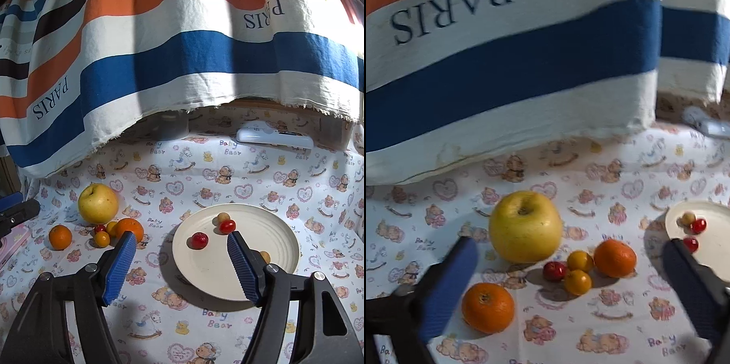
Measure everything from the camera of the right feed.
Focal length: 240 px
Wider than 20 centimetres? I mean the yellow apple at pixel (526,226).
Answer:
no
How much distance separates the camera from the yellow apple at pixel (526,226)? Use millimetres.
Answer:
240 millimetres
